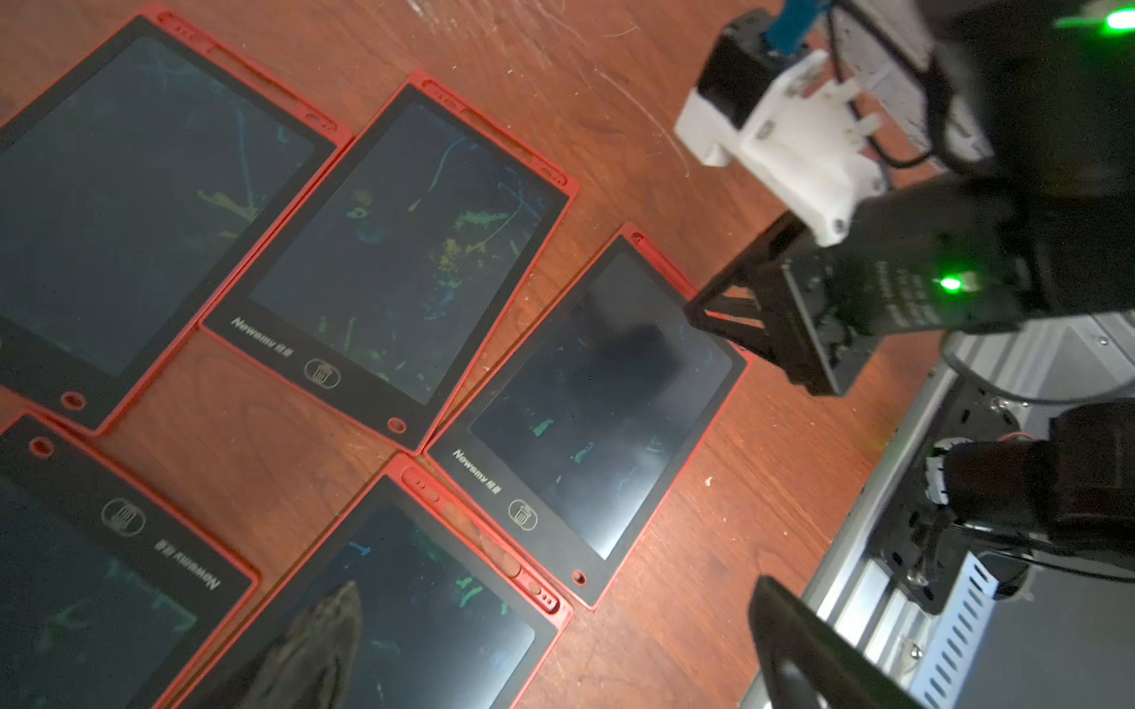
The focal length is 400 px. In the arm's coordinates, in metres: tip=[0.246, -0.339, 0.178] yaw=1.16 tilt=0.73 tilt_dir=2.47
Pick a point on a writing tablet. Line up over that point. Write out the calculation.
Writing tablet: pixel (565, 449)
Spot straight below the gripper: (500, 513)
Error right in the image ≈ 0.042 m
Error up in the image ≈ 0.037 m
Image right, in the arm's axes = (cos(yaw), sin(yaw)) = (cos(1.16), sin(1.16)) = (0.399, 0.917)
Image up, in the arm's axes = (-sin(yaw), cos(yaw)) = (-0.917, 0.399)
Move = error right * image right + error up * image up = 0.042 * (0.399, 0.917) + 0.037 * (-0.917, 0.399) = (-0.017, 0.053) m
Goal = tip + move = (0.246, -0.339) + (-0.017, 0.053) = (0.229, -0.286) m
Length of the move = sqrt((-0.017)^2 + 0.053^2) = 0.056 m
Already lined up (within 0.02 m)? 0.056 >= 0.02, so no
